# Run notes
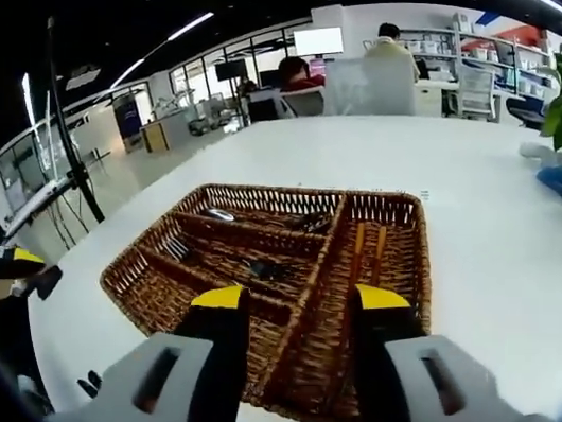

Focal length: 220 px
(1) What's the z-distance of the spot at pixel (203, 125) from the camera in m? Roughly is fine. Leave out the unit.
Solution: 4.7
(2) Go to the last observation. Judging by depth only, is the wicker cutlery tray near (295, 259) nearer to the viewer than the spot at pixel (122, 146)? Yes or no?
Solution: yes
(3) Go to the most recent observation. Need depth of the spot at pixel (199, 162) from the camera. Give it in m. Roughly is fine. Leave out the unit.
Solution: 0.7
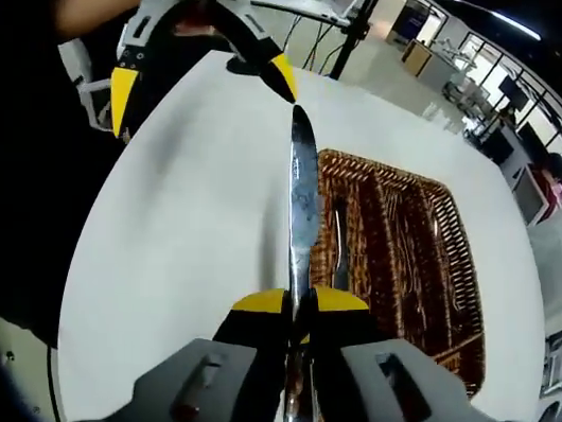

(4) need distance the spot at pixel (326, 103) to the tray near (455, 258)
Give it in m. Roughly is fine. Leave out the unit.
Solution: 0.4
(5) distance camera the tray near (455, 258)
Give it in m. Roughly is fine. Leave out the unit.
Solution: 0.3
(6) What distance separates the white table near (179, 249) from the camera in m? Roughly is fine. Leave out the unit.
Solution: 0.2
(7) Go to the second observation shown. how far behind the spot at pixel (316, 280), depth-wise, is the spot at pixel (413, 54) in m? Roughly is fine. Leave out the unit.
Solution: 3.1
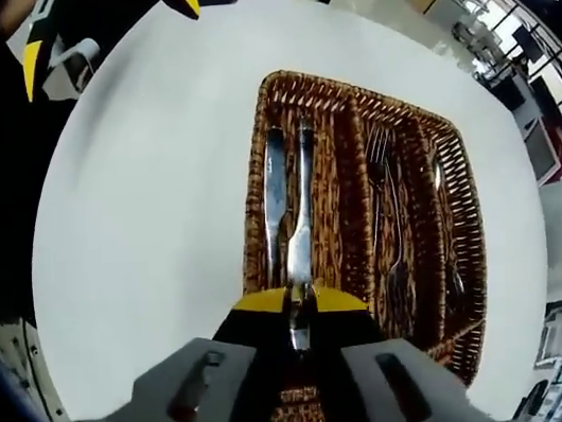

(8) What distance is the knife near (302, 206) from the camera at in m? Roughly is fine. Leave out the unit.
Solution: 0.2
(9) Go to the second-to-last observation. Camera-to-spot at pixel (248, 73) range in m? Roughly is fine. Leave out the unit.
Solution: 0.4
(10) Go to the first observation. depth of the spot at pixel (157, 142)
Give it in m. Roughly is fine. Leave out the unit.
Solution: 4.3
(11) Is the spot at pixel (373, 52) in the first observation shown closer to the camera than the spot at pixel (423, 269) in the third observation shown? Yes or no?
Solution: no
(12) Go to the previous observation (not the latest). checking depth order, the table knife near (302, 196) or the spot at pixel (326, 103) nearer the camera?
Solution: table knife near (302, 196)
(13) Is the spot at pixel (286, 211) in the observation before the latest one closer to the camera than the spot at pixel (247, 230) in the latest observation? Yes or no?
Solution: no
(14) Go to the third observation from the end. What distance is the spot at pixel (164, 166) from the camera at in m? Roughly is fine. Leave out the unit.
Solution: 3.4
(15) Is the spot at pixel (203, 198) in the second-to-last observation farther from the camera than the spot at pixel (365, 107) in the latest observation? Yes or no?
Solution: yes
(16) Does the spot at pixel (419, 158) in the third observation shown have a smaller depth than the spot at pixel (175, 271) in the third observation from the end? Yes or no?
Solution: yes
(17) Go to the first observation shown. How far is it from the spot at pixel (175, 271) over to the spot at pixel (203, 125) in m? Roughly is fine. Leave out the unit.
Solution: 5.2
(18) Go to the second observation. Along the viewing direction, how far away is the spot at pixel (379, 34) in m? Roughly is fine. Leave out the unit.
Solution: 3.9
